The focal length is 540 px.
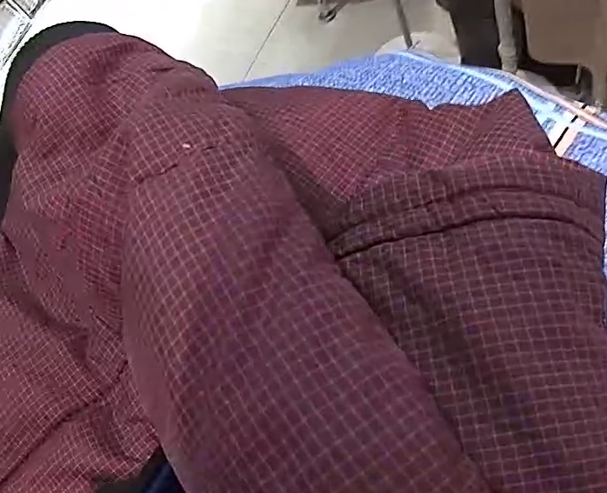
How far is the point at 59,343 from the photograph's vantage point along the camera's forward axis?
13.8 centimetres

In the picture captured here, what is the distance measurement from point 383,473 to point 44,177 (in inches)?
4.52

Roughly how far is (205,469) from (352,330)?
3.2 cm

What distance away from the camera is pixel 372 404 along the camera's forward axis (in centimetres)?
7.3

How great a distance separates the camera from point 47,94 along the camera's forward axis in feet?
0.441

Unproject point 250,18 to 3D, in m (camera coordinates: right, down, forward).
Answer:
(-0.163, -0.641, 1.406)

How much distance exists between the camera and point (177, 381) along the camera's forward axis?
0.083m

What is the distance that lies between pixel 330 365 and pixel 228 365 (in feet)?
0.053

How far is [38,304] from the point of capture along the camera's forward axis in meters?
0.146

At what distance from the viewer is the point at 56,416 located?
5.02 inches

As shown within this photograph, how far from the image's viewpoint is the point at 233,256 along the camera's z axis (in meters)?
0.088

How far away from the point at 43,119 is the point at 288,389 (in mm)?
108

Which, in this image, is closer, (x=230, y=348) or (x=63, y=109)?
(x=230, y=348)

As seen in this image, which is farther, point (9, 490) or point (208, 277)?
point (9, 490)

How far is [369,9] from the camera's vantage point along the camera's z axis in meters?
1.228

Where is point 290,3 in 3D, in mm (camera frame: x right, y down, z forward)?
(-49, -666, 1362)

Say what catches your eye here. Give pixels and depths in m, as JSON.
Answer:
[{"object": "jacket", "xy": [278, 334], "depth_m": 0.082}]
